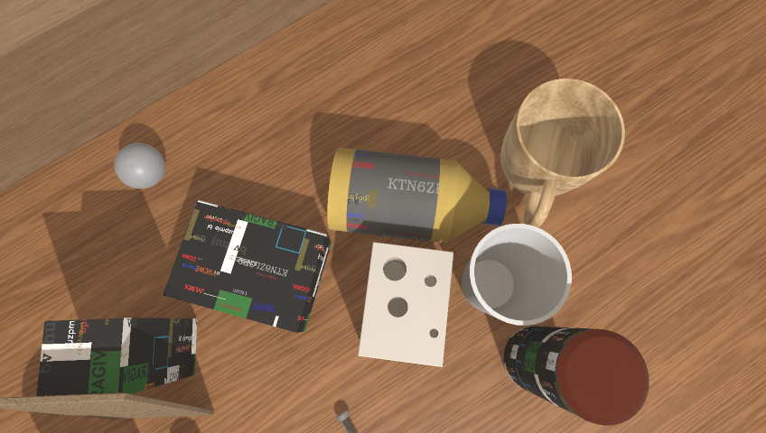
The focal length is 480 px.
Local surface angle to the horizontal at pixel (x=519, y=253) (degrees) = 84°
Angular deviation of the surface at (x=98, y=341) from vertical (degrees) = 90°
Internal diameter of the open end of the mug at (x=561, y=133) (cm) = 8 cm
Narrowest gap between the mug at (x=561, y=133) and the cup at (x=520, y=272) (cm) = 2 cm
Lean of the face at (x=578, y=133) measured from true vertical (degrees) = 7°
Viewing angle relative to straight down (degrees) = 12°
